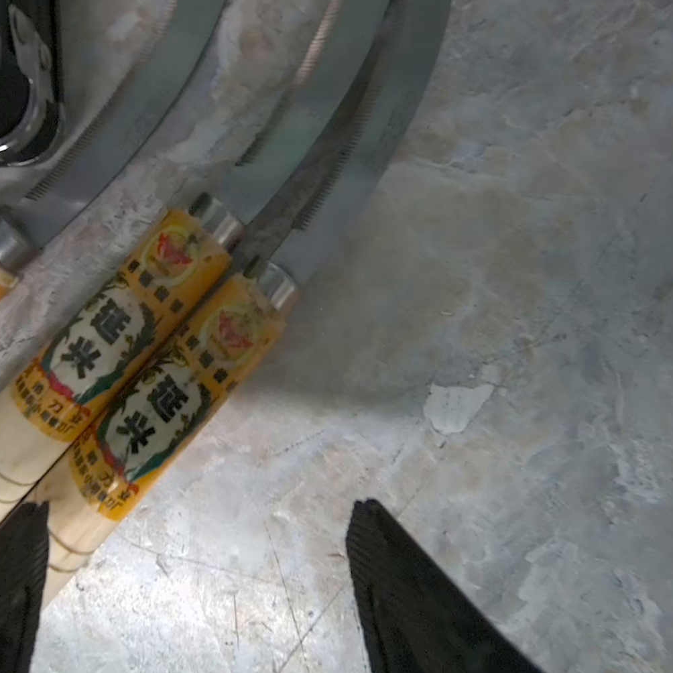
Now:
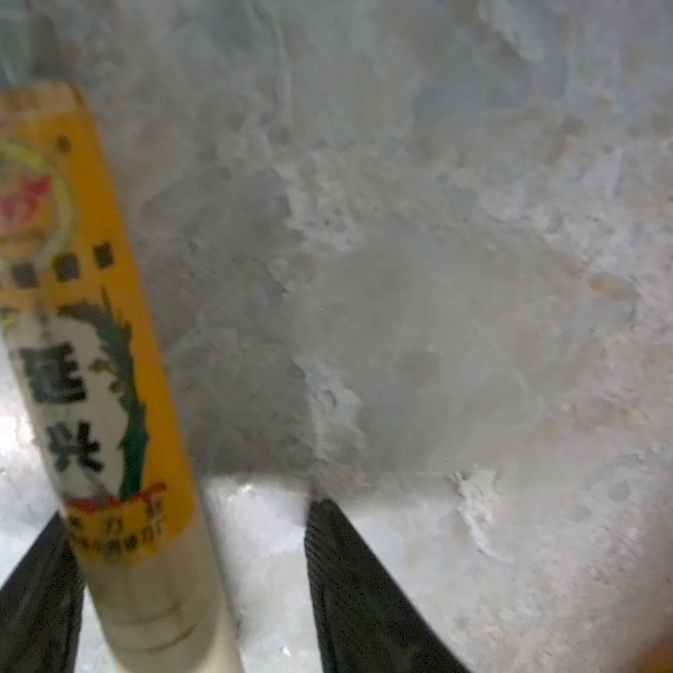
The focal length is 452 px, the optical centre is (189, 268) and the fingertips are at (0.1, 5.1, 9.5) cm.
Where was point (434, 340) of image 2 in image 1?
out of view
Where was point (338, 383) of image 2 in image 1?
[645, 595]
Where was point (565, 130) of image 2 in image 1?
out of view
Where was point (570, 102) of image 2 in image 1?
out of view
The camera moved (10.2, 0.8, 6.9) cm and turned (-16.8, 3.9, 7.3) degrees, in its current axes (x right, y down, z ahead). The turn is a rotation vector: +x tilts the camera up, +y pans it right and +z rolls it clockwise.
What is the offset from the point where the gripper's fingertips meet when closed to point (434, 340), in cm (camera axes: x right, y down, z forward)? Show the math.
In image 1: out of view, so can't triangulate
Depth ≈ 8.8 cm
Right of the camera = (x − centre x) × depth ÷ focal length = (434 − 189) × 8.8 ÷ 452 = 4.8 cm
Down from the camera = (y − centre y) × depth ÷ focal length = (340 − 268) × 8.8 ÷ 452 = 1.4 cm
Offset = (right, down, depth) − fingertips = (4.8, 1.4, 8.8) − (0.1, 5.1, 9.5) = (4.7, -3.7, -0.7) cm
Would closing now pinch that exact spot? no
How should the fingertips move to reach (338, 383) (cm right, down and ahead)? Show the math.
In image 1: (645, 595)
Lens distortion: small
With the camera's turn undone = (645, 595) rotated by (16.8, -3.9, -7.3) degrees = (560, 367)
Disparity in x = 560 − 338 = 222 px
Pixels from centre = 560 − 189 = 371 px
Depth = (focal length × move right − pixels from centre × move ahead) ÷ disparity = (452 × 10.2 − 371 × 6.9) ÷ 222 = (4610.4 − 2559.9) ÷ 222 = 2050.5 ÷ 222 = 9.2 cm
Right of the camera ≈ 3.0 cm
Down from the camera ≈ 2.2 cm
Offset = (right, down, depth) − fingertips = (3.0, 2.2, 9.2) − (0.1, 5.1, 9.5) = (2.9, -2.9, -0.3) cm
Would closing now pinch that exact spot? no
